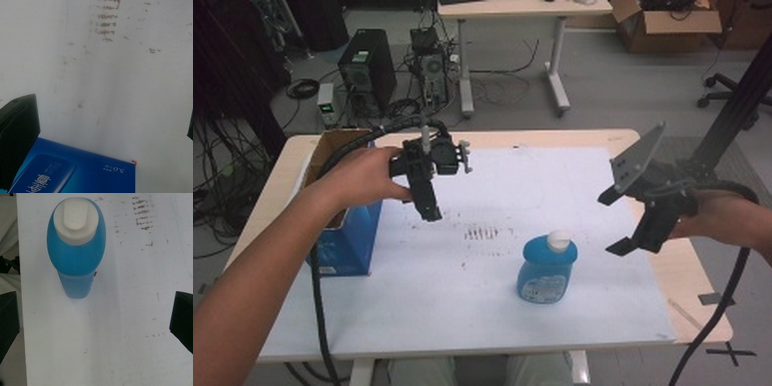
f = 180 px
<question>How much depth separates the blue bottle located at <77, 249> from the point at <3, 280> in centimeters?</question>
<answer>29.5</answer>
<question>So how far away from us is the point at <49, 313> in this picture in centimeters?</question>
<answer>29.4</answer>
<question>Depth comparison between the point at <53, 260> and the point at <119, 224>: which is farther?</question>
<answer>point at <119, 224></answer>
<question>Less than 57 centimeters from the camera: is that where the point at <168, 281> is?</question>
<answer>yes</answer>
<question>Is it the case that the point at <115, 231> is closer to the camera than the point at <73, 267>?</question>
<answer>no</answer>
